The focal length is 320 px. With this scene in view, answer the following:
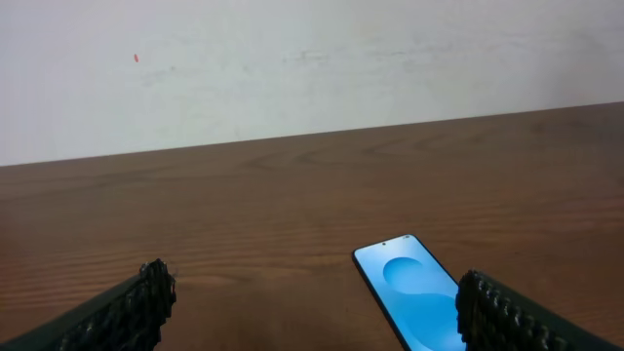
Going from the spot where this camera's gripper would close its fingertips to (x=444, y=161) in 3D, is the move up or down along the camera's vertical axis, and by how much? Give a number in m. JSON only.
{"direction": "up", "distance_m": 0.057}

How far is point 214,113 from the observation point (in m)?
0.58

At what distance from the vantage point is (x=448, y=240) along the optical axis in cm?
35.0

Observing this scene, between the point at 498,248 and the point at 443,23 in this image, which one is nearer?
the point at 498,248

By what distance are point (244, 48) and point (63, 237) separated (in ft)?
1.24

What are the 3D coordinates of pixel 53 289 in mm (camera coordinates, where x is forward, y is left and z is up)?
(319, 266, -115)

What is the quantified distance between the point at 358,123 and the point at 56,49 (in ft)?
1.72

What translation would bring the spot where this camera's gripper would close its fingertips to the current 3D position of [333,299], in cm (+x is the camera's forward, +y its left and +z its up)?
(19.7, -1.9, -8.1)

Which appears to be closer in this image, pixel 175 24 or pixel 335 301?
pixel 335 301

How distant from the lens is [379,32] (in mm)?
554

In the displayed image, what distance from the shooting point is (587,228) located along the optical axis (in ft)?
1.16

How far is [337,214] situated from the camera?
0.40 metres

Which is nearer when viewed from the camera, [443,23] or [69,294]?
[69,294]

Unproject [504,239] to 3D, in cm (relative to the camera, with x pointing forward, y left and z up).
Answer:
(34.7, -21.0, -7.0)

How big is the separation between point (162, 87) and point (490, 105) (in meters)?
0.64

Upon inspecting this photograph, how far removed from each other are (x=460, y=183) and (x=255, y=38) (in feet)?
1.31

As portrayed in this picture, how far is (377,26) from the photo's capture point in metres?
0.55

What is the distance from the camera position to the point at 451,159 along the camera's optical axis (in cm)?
50.9

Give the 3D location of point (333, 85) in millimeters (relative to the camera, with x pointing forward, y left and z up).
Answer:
(587, -36, 168)

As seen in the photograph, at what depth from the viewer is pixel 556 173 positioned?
45.7 centimetres

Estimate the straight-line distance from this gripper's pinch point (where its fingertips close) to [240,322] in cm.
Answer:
21.4

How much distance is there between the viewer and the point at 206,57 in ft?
1.75

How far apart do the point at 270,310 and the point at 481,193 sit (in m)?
0.31

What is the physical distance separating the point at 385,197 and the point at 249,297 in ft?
0.72

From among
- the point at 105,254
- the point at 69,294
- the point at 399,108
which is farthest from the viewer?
the point at 399,108

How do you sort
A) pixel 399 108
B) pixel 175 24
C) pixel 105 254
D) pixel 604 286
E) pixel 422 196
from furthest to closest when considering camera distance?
pixel 399 108
pixel 175 24
pixel 422 196
pixel 105 254
pixel 604 286

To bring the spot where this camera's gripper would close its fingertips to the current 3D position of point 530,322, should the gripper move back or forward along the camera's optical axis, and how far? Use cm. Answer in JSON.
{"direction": "back", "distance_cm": 2.7}
